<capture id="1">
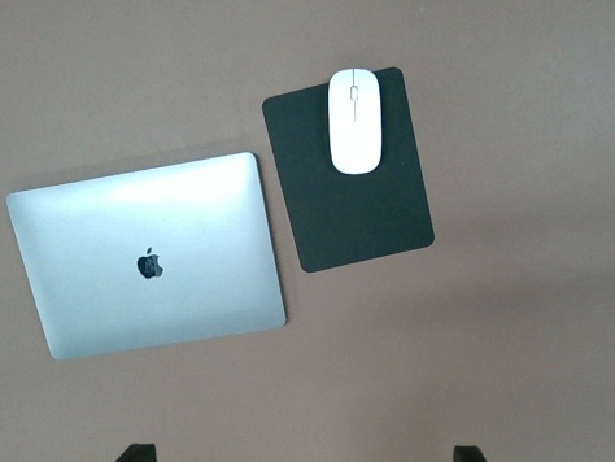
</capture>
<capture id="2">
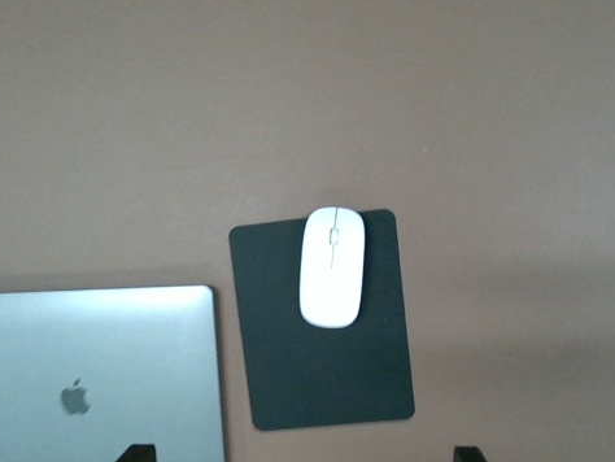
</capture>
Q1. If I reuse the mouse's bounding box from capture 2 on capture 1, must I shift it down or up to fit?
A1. Up

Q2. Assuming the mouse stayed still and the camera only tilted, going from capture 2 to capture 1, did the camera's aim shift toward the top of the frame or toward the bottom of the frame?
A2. Toward the bottom of the frame

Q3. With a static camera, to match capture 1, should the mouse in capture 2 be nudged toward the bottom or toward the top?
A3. Toward the top

